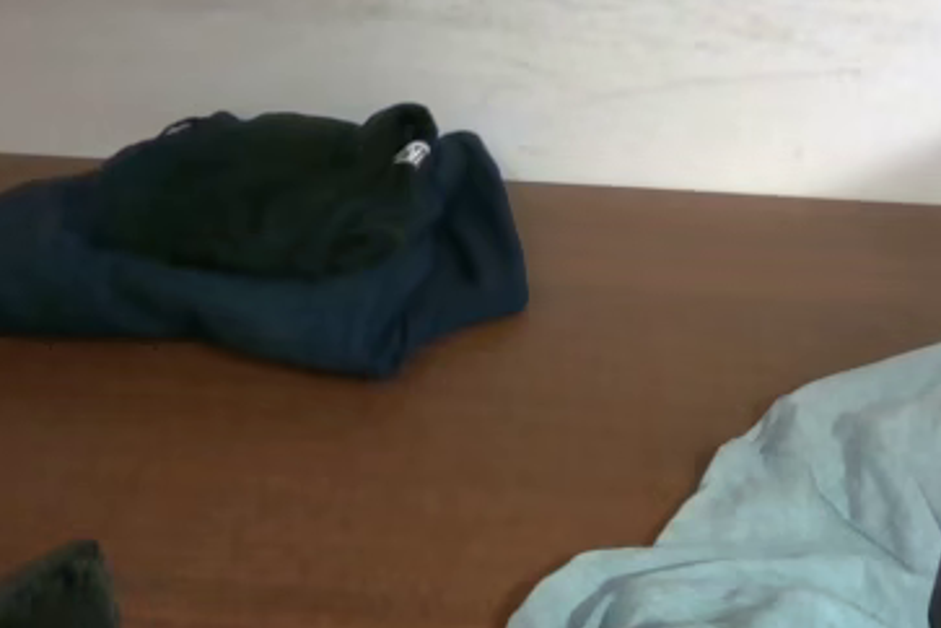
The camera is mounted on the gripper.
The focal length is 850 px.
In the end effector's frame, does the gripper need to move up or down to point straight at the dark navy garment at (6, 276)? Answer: down
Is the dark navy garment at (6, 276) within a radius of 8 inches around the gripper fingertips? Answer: no
